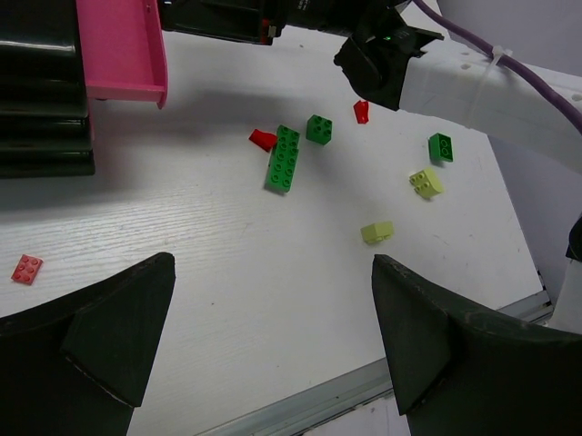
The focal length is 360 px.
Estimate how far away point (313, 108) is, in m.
0.539
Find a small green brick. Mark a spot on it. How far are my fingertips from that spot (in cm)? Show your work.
Where the fingertips would meet: pixel (271, 261), depth ~ 14.9 cm
Small green brick: pixel (320, 127), depth ~ 50.7 cm
Forward = object depth - fingertip depth = 50.7 - 14.9 = 35.8 cm
Right of the fingertips ~ 5.7 cm
Down from the fingertips ~ -15.0 cm
Straight-line distance = sqrt(forward**2 + right**2 + down**2) = sqrt(35.8**2 + 5.7**2 + (-15.0)**2) = 39.2 cm
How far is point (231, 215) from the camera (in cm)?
43.9
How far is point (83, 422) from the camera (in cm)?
8.6
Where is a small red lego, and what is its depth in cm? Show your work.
Pixel: (29, 265)
Opposite edges: (20, 282), (33, 257)
Span in pixels = sqrt((33 - 20)**2 + (282 - 257)**2) = 28 px
Actual span ~ 2.5 cm
Distance from the camera = focal length * actual span / span in pixels = 360 * 2.5 / 28 = 32.1 cm
